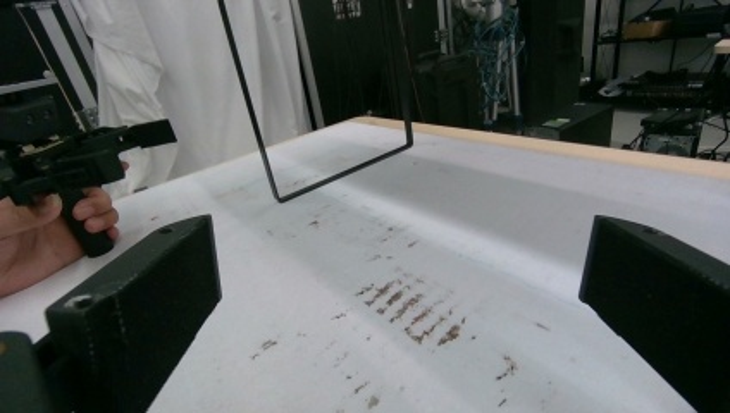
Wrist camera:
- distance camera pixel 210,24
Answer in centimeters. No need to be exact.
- 165 cm
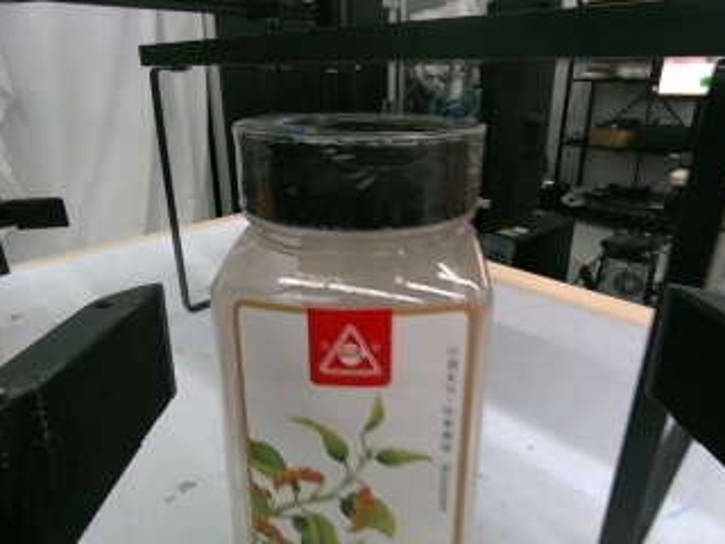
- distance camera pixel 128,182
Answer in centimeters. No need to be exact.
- 177 cm
